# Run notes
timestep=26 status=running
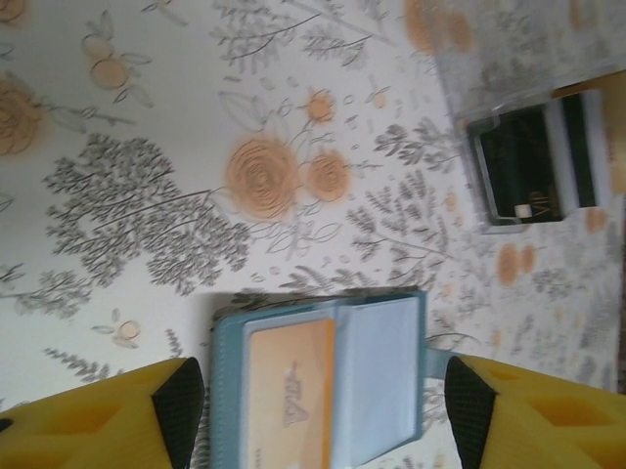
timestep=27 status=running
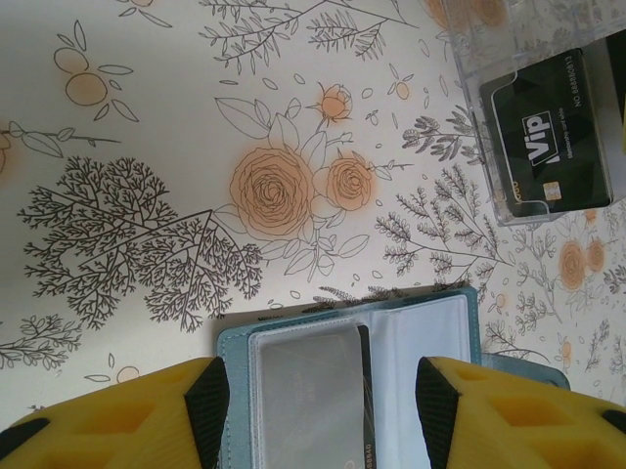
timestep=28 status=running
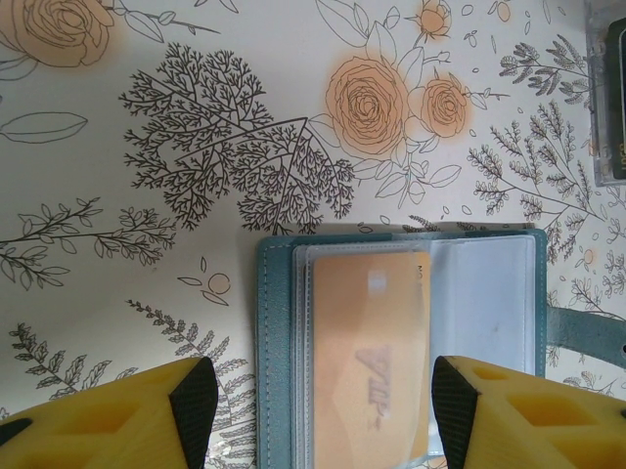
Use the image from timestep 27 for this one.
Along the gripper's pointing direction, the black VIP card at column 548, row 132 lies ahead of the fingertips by sixteen centimetres.
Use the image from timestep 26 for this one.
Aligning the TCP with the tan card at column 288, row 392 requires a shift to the left.
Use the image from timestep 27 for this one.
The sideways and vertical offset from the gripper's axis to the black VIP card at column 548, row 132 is fourteen centimetres to the right and three centimetres up.
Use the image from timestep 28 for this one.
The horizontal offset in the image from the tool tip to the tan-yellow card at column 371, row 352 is two centimetres to the right.
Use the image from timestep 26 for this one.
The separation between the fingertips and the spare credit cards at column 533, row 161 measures twenty-five centimetres.
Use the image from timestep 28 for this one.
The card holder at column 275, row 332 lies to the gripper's left.
